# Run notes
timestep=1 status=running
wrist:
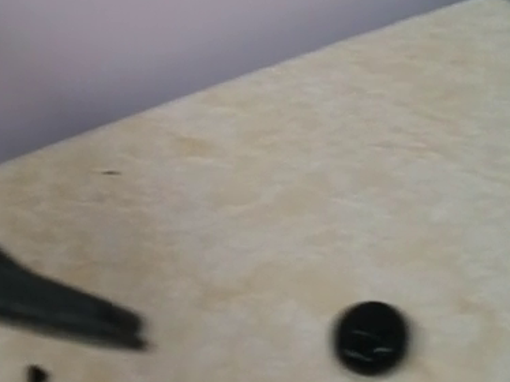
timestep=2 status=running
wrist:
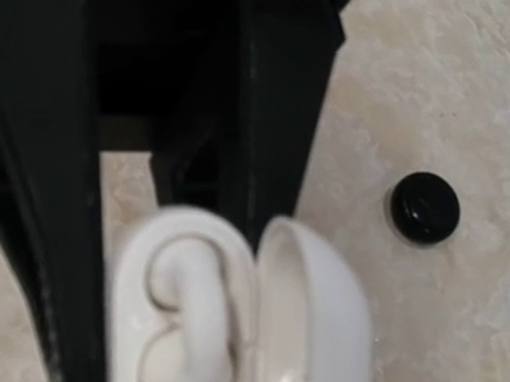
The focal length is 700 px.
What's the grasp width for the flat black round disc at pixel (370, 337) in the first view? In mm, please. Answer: Roughly 45 mm
